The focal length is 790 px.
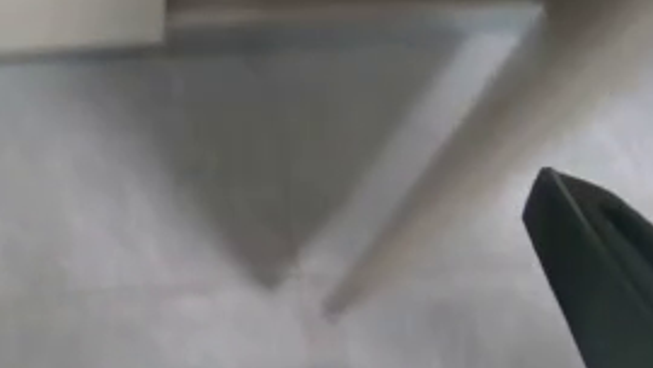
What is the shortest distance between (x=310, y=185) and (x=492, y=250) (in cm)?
19.8

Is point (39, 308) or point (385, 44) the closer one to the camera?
point (39, 308)

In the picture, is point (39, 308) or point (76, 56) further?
point (76, 56)

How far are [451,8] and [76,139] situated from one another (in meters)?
0.40

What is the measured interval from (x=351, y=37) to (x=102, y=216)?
0.34 m

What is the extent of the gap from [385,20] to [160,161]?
267mm

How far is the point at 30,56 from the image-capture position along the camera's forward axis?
2.744ft

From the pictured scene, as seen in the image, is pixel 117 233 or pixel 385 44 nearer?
pixel 117 233

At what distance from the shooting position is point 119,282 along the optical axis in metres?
0.77

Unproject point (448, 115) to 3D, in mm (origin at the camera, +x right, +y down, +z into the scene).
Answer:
(127, -73, 901)

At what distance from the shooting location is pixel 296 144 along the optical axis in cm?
85.8

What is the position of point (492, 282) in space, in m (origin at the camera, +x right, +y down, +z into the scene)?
(0.164, 0.102, 0.845)

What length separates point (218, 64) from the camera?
878 millimetres

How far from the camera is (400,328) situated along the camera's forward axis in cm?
80.7

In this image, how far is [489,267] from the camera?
0.85 m

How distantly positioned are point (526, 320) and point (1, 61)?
2.025 feet

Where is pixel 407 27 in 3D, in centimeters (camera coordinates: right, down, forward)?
(7.8, -15.9, 85.0)

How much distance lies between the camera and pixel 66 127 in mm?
818

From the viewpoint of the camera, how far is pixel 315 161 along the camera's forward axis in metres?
0.85

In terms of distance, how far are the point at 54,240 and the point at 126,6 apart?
0.25 m

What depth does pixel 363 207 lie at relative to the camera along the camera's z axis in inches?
33.36
